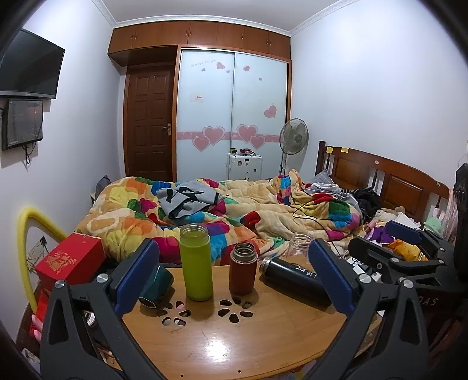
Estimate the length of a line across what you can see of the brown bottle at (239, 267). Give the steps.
Real size ≈ 5.7 cm
Edge pixels: (229, 267), (256, 269)
Size in pixels = √((256 − 229)² + (269 − 267)²) = 27 px
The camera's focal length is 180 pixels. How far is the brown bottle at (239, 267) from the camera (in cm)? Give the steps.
Distance = focal length × real size / size in pixels = 180 × 5.7 / 27 = 38.0 cm
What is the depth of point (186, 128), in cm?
213.6
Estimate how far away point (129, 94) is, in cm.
224.2
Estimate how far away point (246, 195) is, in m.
1.215
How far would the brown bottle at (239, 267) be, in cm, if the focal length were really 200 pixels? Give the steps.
Distance = focal length × real size / size in pixels = 200 × 5.7 / 27 = 42.2 cm
